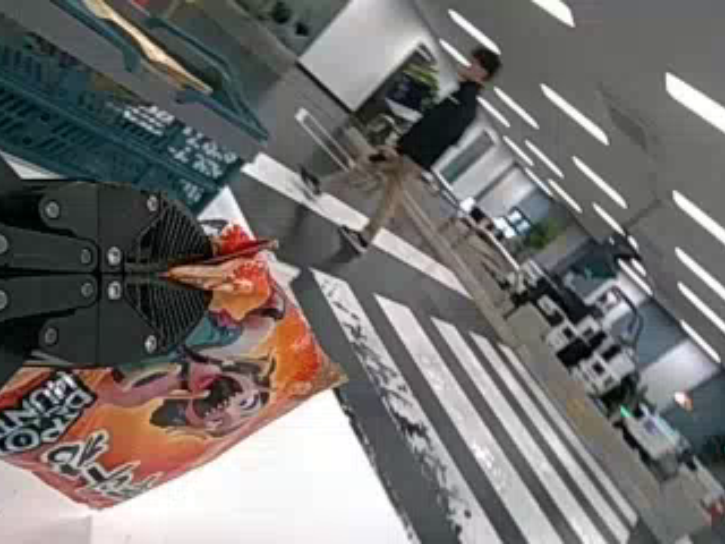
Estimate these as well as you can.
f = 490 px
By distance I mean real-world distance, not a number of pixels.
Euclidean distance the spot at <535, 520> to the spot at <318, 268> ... 7 feet
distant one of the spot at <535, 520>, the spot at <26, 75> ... the spot at <535, 520>
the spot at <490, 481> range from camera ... 9 feet
